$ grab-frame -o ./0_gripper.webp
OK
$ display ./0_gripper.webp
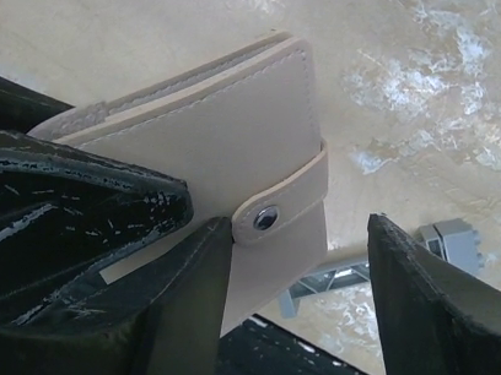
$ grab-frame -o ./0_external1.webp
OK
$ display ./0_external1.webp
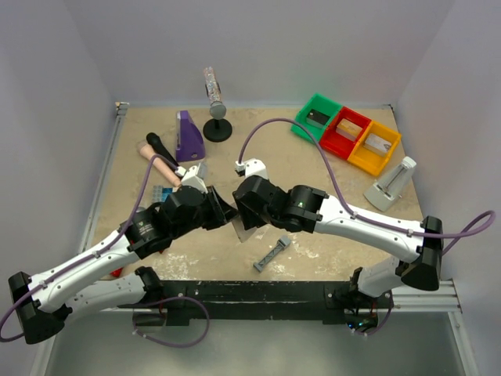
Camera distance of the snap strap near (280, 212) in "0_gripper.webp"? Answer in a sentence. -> The estimated depth of the snap strap near (280, 212) in "0_gripper.webp" from the camera is 155 millimetres.
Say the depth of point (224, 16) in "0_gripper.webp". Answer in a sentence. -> The camera is separated from point (224, 16) in "0_gripper.webp" by 331 millimetres.
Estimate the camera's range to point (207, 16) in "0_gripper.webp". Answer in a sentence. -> Point (207, 16) in "0_gripper.webp" is at a depth of 333 millimetres.
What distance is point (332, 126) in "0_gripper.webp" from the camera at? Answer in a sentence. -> From the lens, point (332, 126) in "0_gripper.webp" is about 330 millimetres away.
